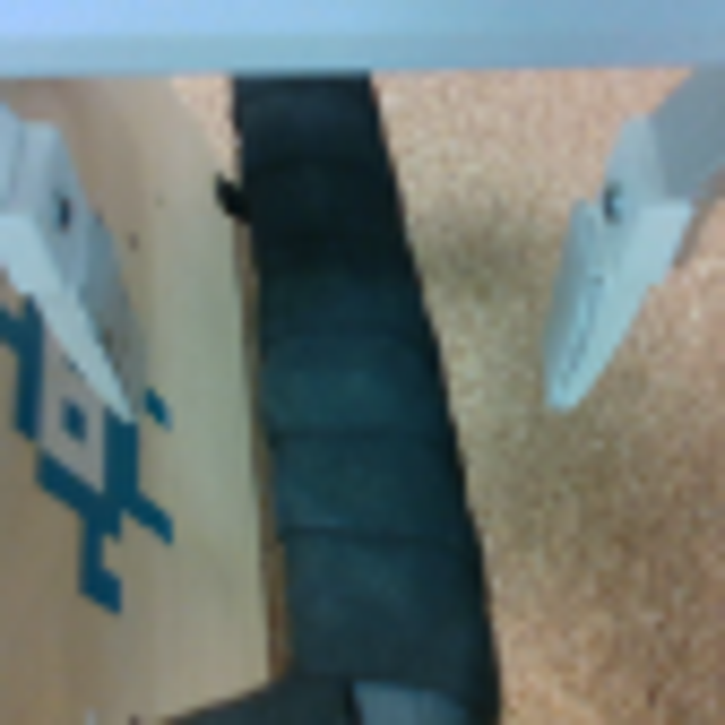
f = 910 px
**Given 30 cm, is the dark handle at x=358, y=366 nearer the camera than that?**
yes

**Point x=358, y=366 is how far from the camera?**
13.1 cm

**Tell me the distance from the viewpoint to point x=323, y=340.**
13.4 cm

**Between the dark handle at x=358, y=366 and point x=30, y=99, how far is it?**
12.6 cm

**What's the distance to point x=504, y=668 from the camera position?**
25.9 cm

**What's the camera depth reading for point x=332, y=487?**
12.4 cm

